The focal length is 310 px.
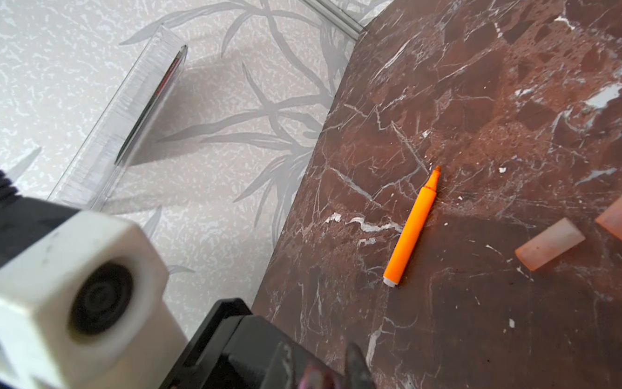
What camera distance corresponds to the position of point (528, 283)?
0.691 feet

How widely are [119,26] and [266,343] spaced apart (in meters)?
0.727

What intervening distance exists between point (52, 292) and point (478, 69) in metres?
0.385

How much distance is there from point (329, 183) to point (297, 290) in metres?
0.180

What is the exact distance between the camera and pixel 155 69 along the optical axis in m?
0.560

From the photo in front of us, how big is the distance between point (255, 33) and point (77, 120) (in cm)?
41.1

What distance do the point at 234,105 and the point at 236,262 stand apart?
1.095ft

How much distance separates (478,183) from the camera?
27.7 cm

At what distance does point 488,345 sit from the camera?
0.716 ft

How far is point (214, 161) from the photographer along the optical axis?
69.9cm

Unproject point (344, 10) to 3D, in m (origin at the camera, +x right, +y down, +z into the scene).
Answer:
(0.086, -0.445, 0.784)

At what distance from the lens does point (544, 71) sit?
0.854 feet

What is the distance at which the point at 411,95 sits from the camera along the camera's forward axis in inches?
17.26

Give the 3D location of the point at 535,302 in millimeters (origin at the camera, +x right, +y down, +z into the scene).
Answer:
(143, 64, 203)

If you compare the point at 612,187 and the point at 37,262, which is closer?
the point at 37,262

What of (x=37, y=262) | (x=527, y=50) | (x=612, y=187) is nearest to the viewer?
(x=37, y=262)

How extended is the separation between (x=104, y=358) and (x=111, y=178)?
572 mm

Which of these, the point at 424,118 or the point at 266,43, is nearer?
the point at 424,118

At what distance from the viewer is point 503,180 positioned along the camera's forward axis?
0.842 feet

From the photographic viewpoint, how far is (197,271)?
0.687m

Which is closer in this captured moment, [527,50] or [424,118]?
[527,50]

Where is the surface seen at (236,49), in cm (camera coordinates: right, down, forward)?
(-17.5, -31.8, 71.7)

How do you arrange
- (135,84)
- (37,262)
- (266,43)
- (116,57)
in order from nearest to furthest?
(37,262) < (135,84) < (116,57) < (266,43)
